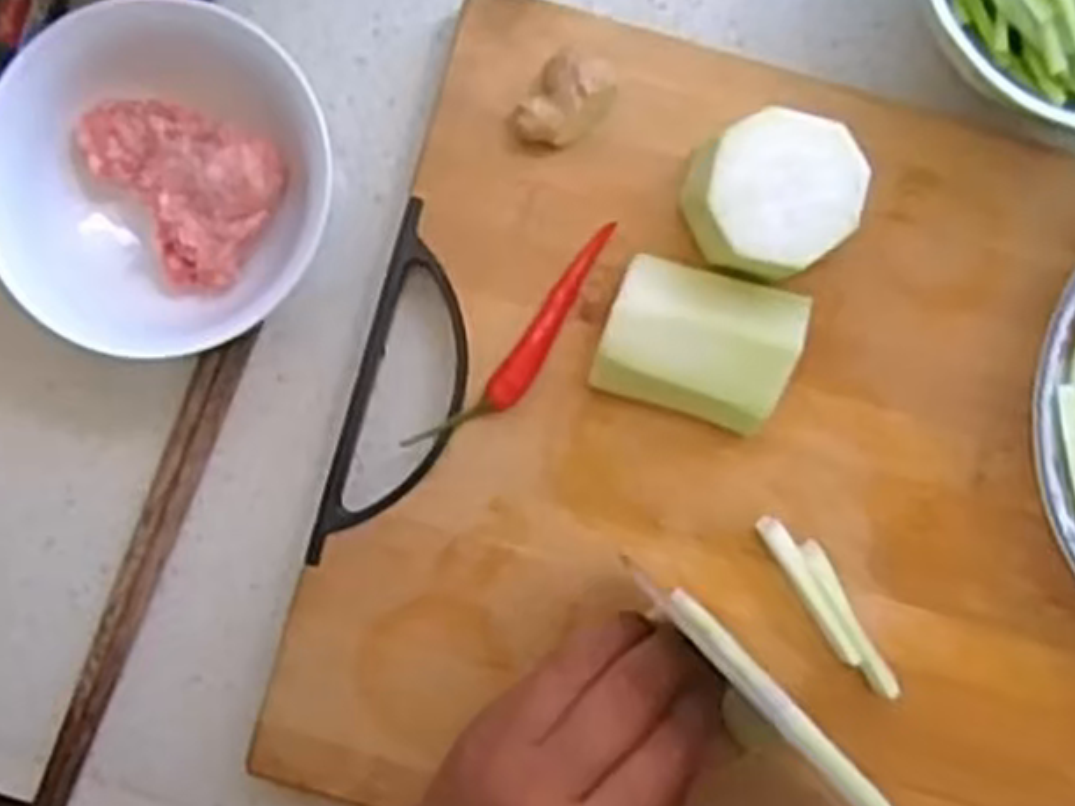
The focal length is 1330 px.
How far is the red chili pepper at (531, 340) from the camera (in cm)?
43.8
